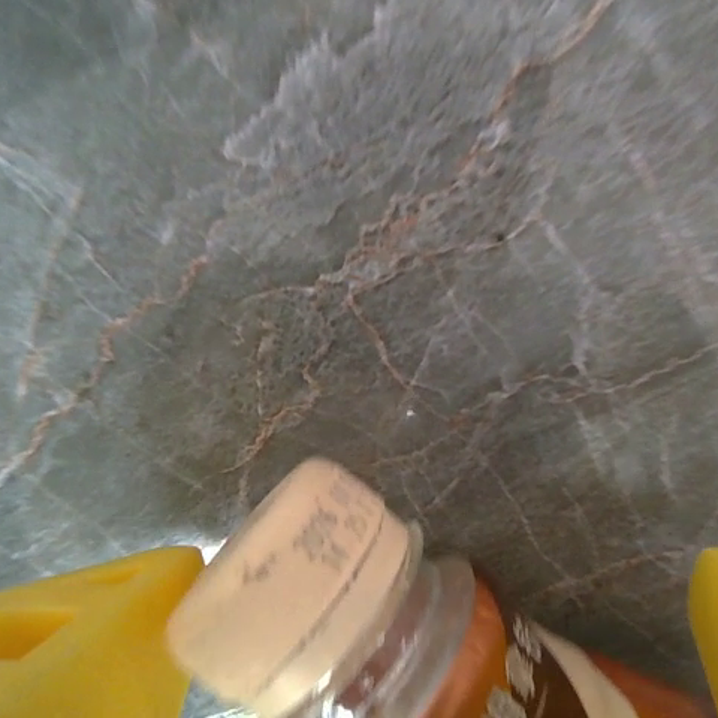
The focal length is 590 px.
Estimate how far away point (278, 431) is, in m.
0.093
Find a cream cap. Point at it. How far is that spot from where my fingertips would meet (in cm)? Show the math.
Where the fingertips would meet: at (449, 574), depth ≈ 9.3 cm
Cream cap: at (299, 591), depth ≈ 7.6 cm
Forward = object depth - fingertip depth = 7.6 - 9.3 = -1.7 cm
Right of the fingertips ≈ -2.0 cm
Down from the fingertips ≈ -0.4 cm
Straight-line distance = √(forward² + right² + down²) = √((-1.7)² + (-2.0)² + (-0.4)²) = 2.7 cm
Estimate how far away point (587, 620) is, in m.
0.109
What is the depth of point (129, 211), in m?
0.080
